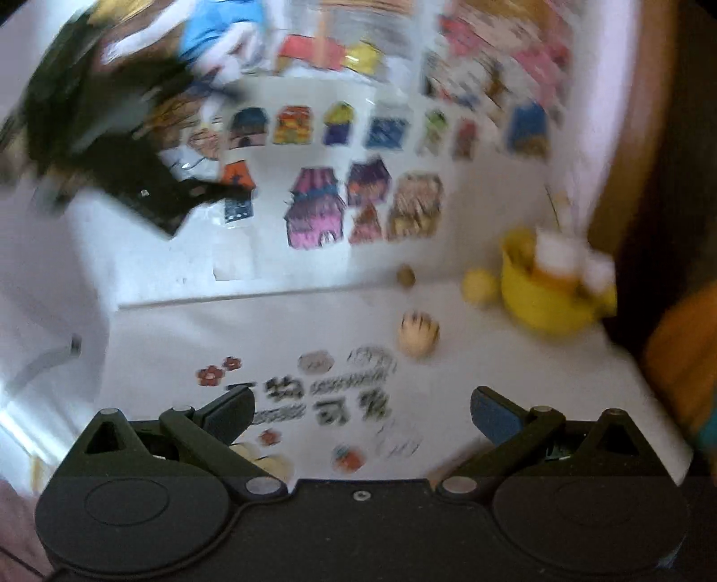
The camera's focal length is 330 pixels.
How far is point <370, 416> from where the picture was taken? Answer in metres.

The z-distance from the camera to point <370, 416> is 0.34 metres.

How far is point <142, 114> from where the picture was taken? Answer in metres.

The z-distance from the camera to point <142, 114> is 0.15 metres.

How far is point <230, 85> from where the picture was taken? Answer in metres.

The z-distance from the camera to point <230, 85> is 0.28 metres.

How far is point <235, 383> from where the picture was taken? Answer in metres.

The z-distance from the camera to point <235, 383> is 0.34 metres.

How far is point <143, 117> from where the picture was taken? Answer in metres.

The z-distance from the camera to point <143, 117> is 0.15 metres.

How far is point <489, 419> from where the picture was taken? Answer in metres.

The z-distance from the camera to point <489, 419> is 0.11 metres.

